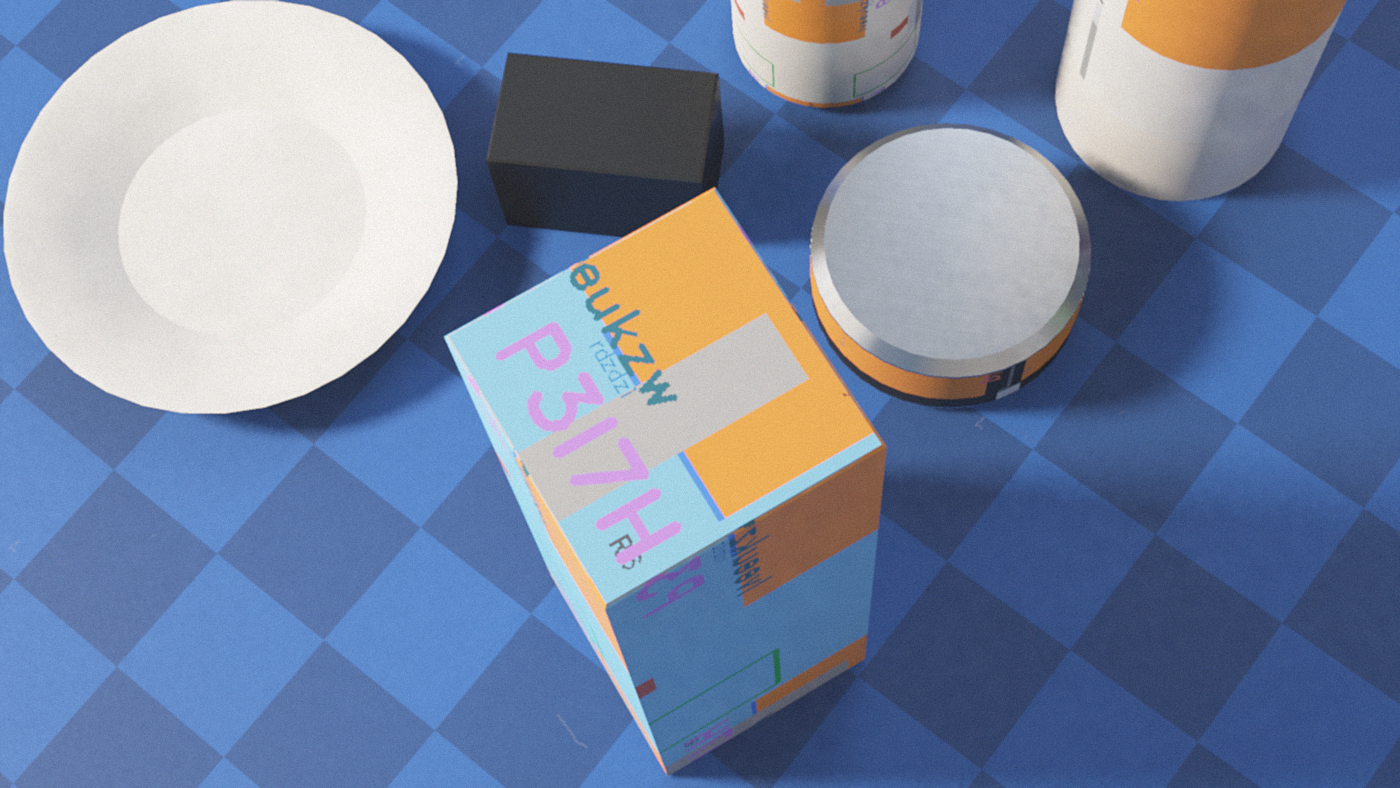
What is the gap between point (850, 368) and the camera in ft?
2.085

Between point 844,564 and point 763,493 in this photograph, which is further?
point 844,564

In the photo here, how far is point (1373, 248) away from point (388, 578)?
32.7 centimetres

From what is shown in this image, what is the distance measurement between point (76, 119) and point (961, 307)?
29.6 centimetres

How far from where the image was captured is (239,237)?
0.665m

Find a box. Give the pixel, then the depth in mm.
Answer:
(602,143), 621 mm

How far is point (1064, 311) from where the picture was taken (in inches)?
23.99

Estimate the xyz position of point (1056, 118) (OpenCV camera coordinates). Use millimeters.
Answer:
(117, -90, 669)

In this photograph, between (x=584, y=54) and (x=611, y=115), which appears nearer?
(x=611, y=115)

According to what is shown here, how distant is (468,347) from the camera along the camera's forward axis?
440 millimetres

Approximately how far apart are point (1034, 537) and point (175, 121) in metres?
0.313

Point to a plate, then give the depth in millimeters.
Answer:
(230,206), 669 millimeters

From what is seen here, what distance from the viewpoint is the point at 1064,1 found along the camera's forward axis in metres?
0.684

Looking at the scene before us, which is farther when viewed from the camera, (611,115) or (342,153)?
(342,153)

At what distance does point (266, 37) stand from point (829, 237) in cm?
20.5

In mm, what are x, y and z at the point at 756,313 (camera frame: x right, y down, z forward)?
(12, -17, 439)

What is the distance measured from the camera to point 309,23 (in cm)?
67.5

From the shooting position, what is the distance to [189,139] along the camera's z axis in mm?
679

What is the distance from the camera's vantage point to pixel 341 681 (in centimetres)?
61.5
